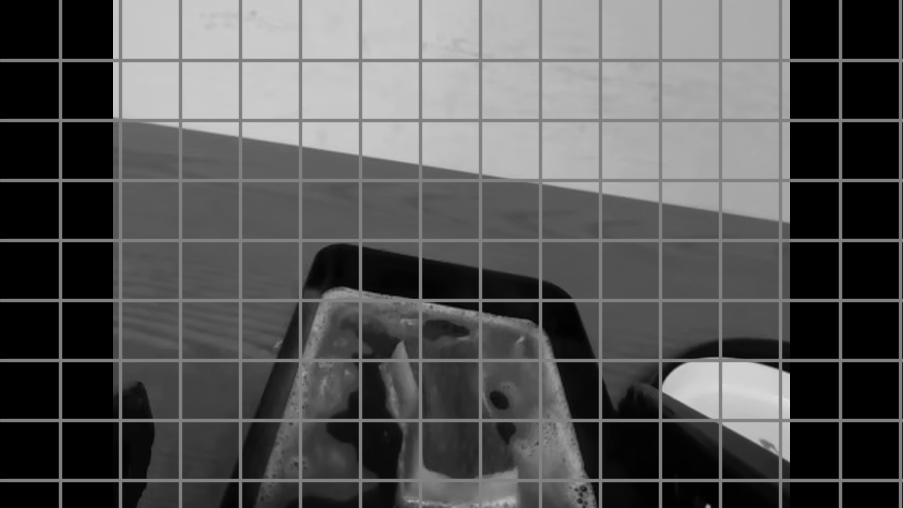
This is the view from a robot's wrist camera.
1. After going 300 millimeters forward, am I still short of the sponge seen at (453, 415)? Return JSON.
{"answer": false}
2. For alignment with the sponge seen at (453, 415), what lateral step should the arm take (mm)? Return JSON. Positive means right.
{"right_mm": 37}
